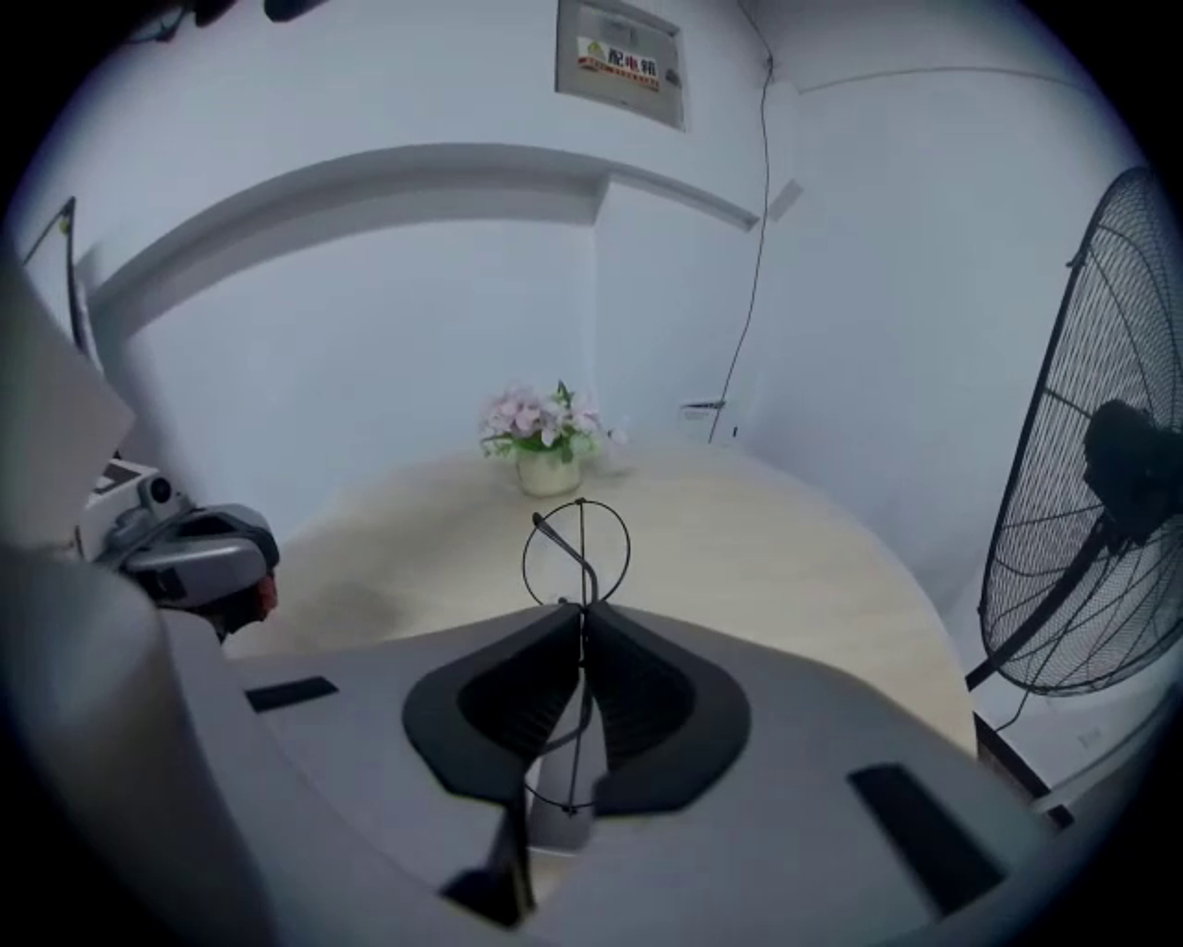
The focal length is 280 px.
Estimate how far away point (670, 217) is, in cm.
75.7
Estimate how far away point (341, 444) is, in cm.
72.5
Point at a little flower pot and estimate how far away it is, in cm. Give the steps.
Pixel: (544, 474)
Edges: (518, 473), (581, 473)
Span in the image = 581 - 518 = 63 px
True span ≈ 10.4 cm
Distance = focal length * true span / span in the image = 280 * 10.4 / 63 = 46.2 cm
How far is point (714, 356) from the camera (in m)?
1.11
